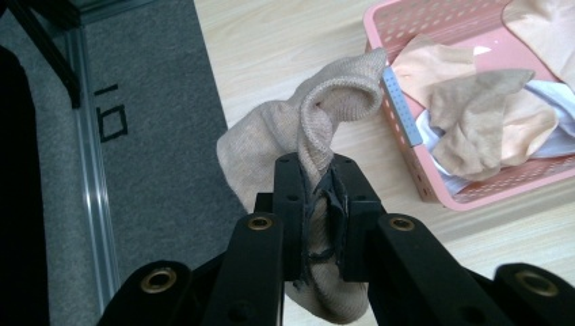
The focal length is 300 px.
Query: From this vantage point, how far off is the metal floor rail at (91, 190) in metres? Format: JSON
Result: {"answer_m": 1.075}
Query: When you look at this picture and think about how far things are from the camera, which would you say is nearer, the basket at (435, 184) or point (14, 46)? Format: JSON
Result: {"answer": "basket at (435, 184)"}
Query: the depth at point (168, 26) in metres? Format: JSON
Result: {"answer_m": 1.166}
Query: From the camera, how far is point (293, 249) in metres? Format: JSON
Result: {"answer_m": 0.082}
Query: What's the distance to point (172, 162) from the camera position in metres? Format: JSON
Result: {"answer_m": 1.060}
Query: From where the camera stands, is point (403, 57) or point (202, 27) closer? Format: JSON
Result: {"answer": "point (403, 57)"}
